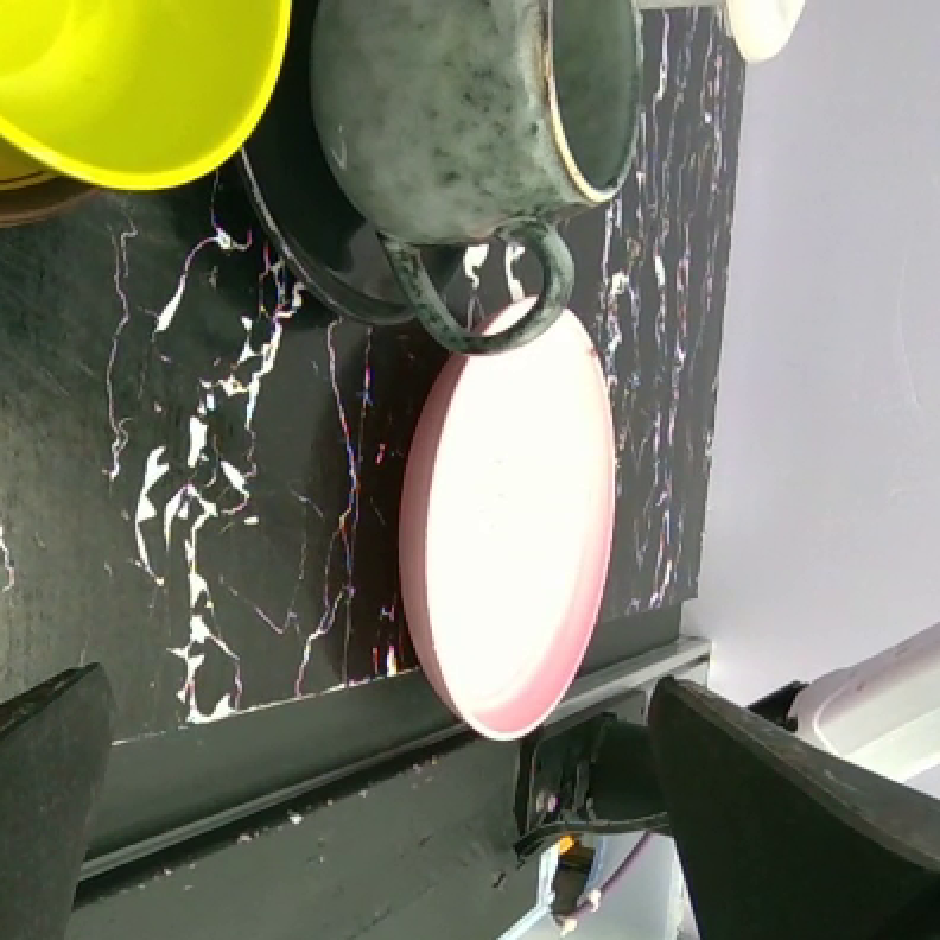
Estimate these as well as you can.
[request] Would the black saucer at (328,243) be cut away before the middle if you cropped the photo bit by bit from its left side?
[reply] yes
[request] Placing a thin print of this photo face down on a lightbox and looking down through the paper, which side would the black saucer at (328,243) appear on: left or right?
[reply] right
